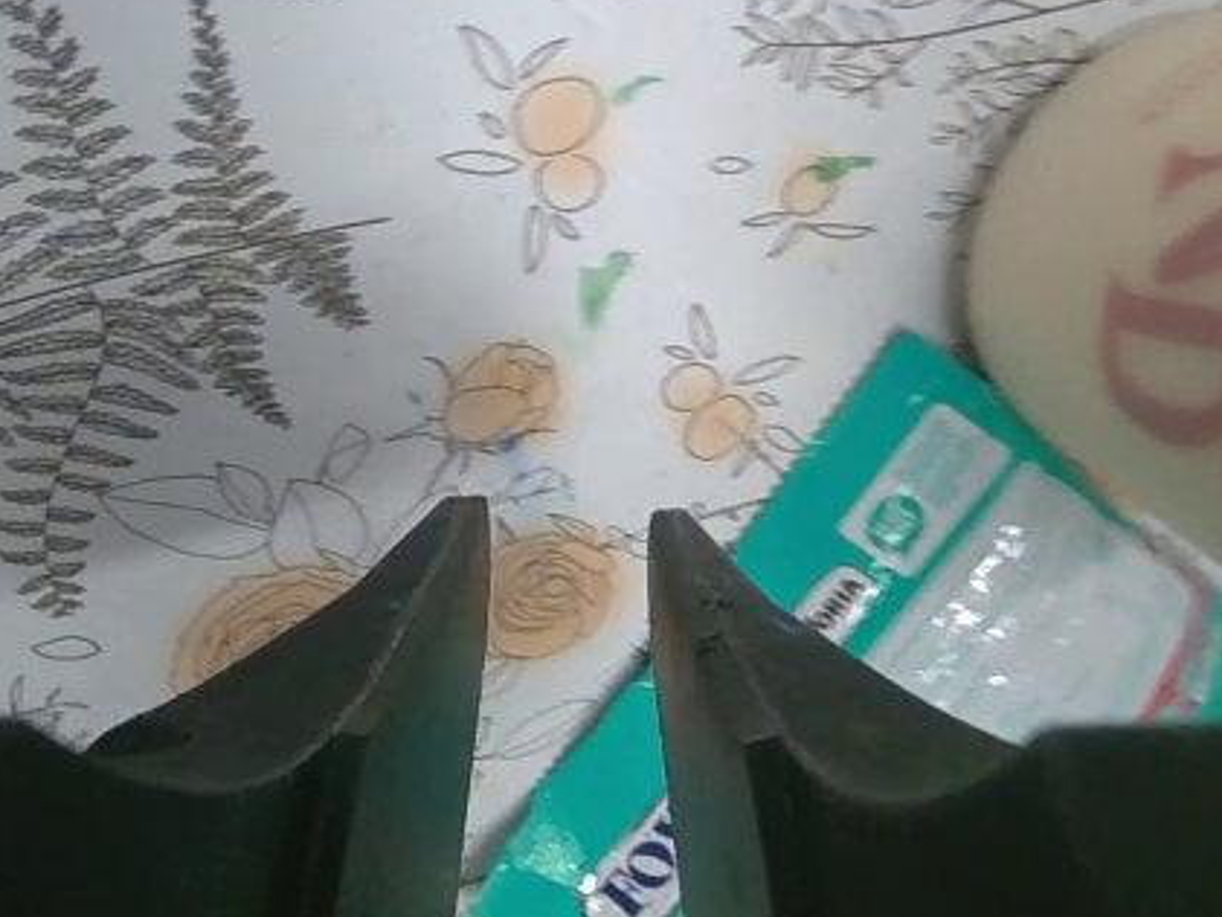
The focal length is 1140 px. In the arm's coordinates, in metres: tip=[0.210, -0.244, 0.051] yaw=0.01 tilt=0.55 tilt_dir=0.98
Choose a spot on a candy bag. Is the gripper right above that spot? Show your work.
Candy bag: at (979, 590)
Where the gripper would land: (495, 418)
Error right in the image ≈ 0.082 m
Error up in the image ≈ -0.036 m
Image right, in the arm's axes = (cos(yaw), sin(yaw)) = (cos(0.01), sin(0.01)) = (1.000, 0.010)
Image up, in the arm's axes = (-sin(yaw), cos(yaw)) = (-0.010, 1.000)
Move = error right × image right + error up × image up = 0.082 × (1.000, 0.010) + (-0.036) × (-0.010, 1.000) = (0.082, -0.035) m
New position = tip + move = (0.210, -0.244) + (0.082, -0.035) = (0.292, -0.279) m
Length of the move = √(0.082² + (-0.035)²) = 0.089 m
Lined up (within 0.02 m)? 0.089 ≥ 0.02, so no
